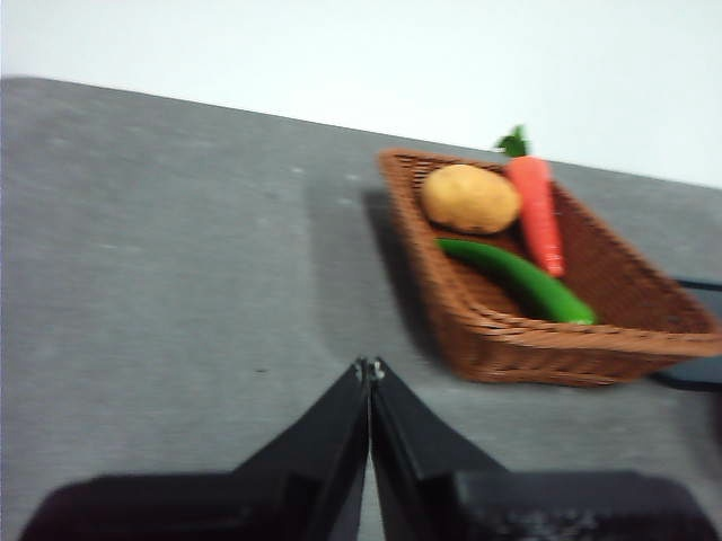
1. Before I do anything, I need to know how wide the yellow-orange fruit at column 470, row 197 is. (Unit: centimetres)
6.3
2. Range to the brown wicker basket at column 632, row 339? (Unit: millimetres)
292
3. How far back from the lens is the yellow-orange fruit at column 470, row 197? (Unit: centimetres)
45.7
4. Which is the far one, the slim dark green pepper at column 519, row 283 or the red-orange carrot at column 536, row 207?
red-orange carrot
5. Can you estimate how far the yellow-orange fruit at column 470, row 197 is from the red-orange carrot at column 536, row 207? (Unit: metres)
0.065
